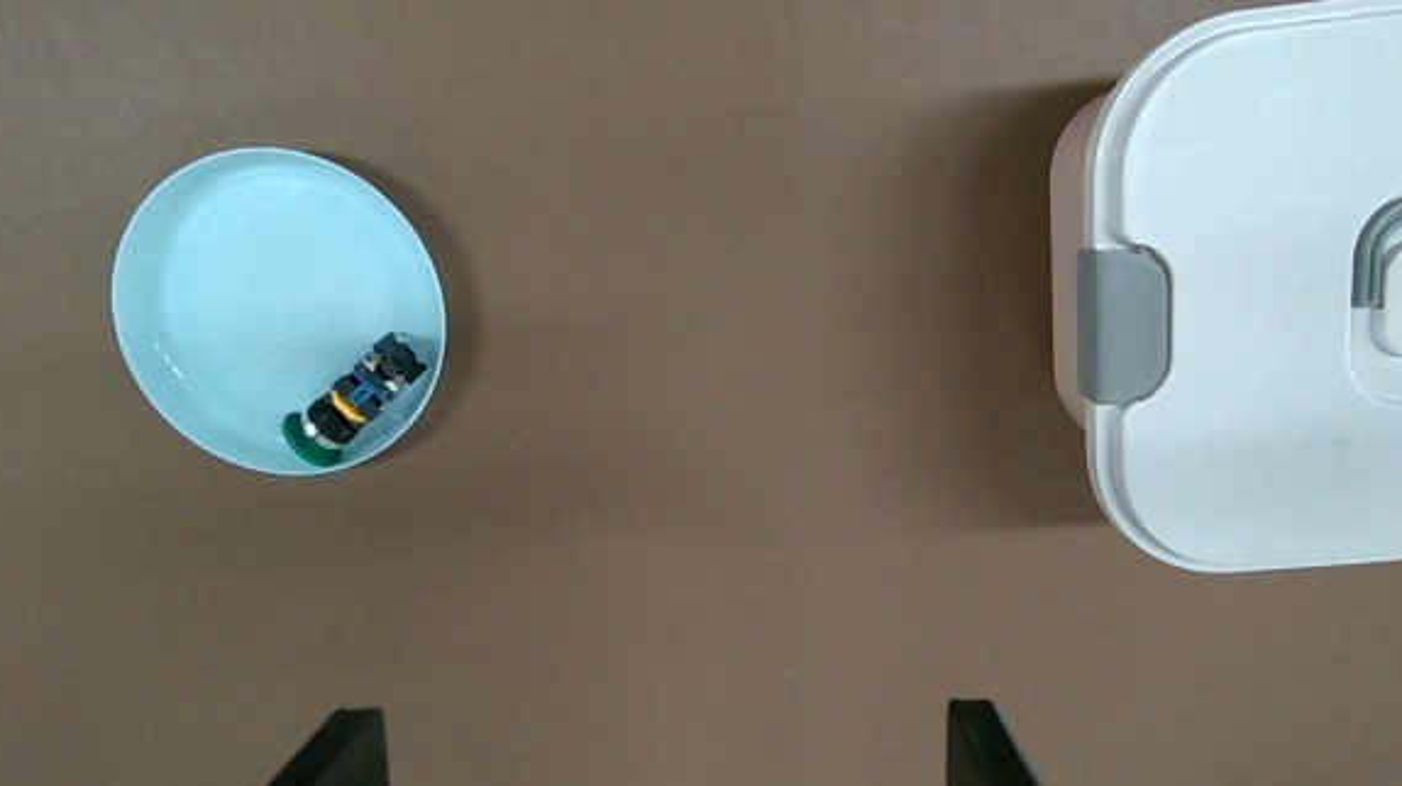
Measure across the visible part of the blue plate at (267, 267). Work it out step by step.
Actual size: about 18.8 cm
Edge pixels: (157, 189), (402, 434)
Apparent size = sqrt((402 - 157)^2 + (434 - 189)^2) = 346 px
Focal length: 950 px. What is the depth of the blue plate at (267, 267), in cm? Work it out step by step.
Distance = focal length * actual size / apparent size = 950 * 18.8 / 346 = 51.6 cm
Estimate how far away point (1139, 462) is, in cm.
40.2
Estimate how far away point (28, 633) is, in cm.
59.1
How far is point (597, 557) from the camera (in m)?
0.577
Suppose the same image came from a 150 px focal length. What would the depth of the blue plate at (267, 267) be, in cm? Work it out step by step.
Distance = focal length * actual size / apparent size = 150 * 18.8 / 346 = 8.2 cm
